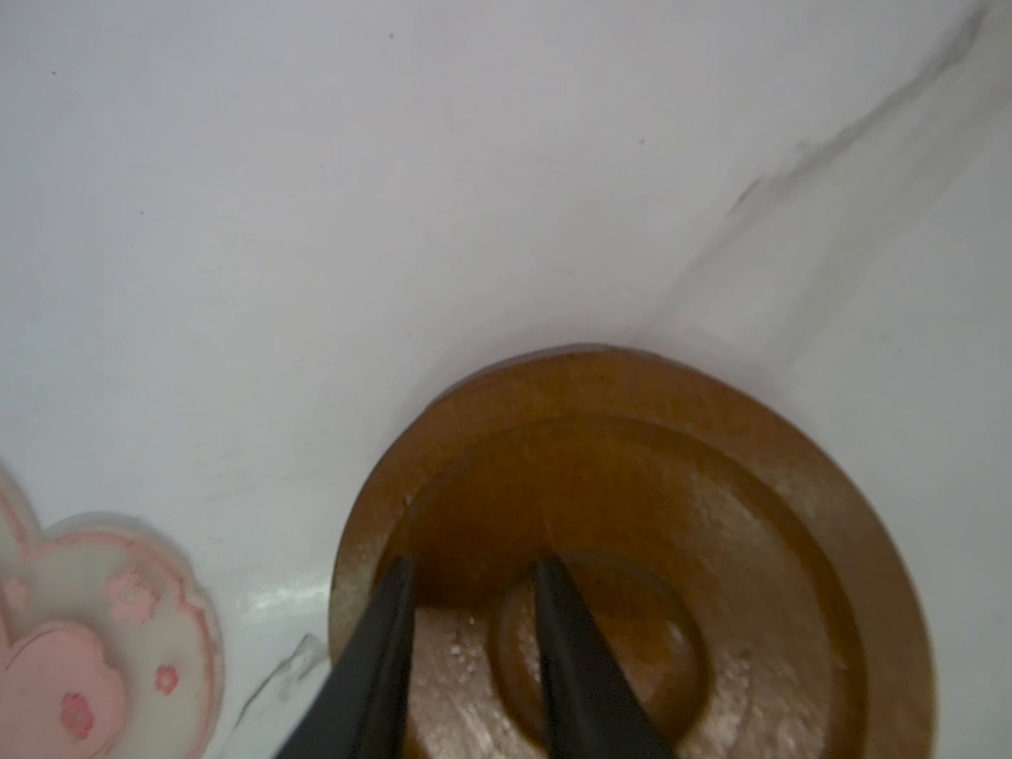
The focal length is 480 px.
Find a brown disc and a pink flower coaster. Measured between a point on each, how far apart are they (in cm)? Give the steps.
Brown disc: pixel (601, 457), depth ≈ 8.7 cm
Pink flower coaster: pixel (10, 646), depth ≈ 12.8 cm
Difference in the image plane ≈ 15.9 cm
Depth difference = 12.8 − 8.7 = 4.1 cm
Distance = √(difference in the image plane² + depth difference²) = √(15.9² + 4.1²) = 16.4 cm
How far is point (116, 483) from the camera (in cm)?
12.2
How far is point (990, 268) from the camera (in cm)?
8.4
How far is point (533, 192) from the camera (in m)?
0.10
